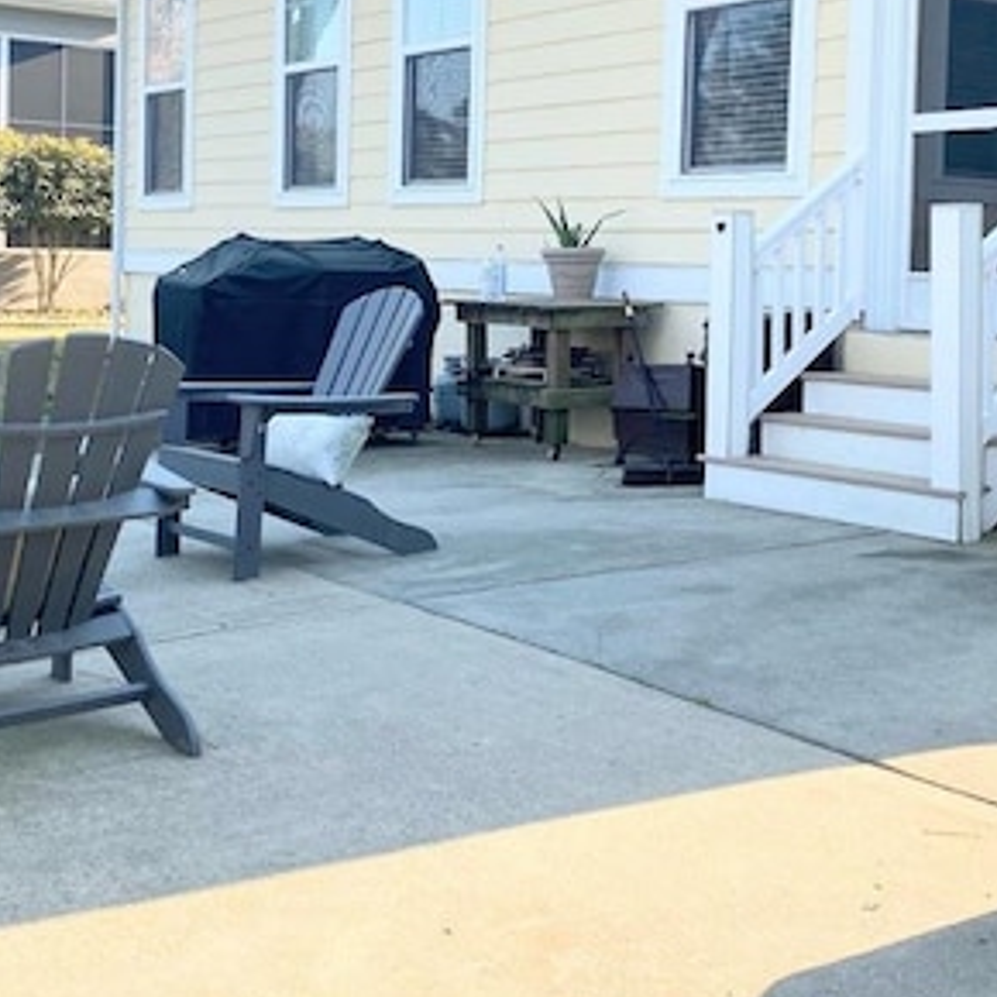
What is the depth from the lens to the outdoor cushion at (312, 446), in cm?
512.1
